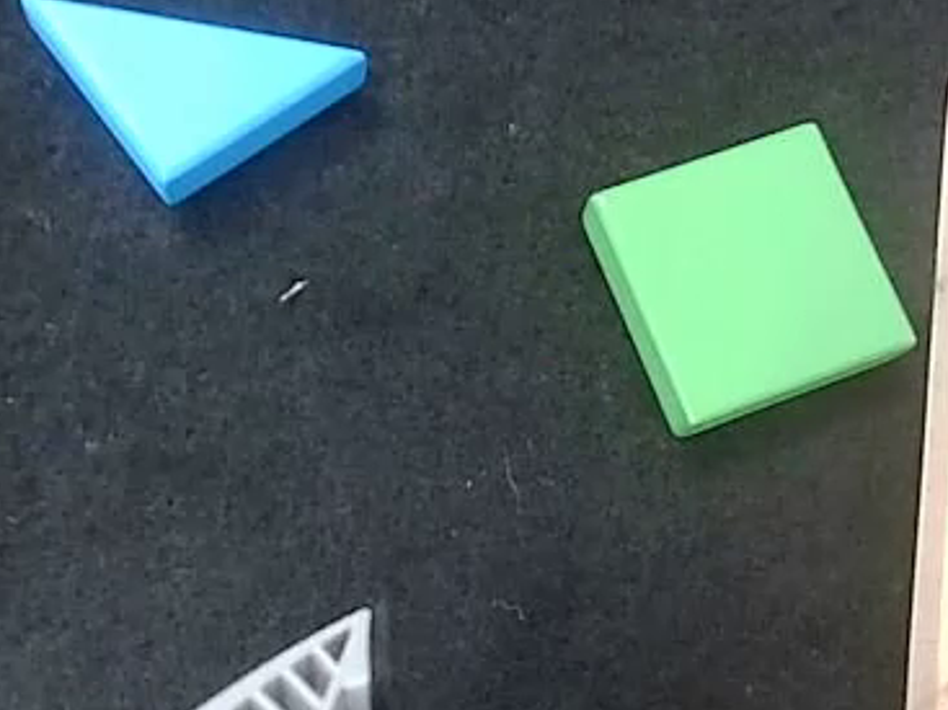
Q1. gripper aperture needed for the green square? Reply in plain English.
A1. Best guess: 3.6 centimetres.

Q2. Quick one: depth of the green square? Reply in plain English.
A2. 16.1 centimetres.

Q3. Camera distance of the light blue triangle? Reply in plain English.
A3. Roughly 16.2 centimetres from the viewpoint.

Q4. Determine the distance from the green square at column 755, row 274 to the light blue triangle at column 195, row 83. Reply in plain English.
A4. roughly 8.1 centimetres

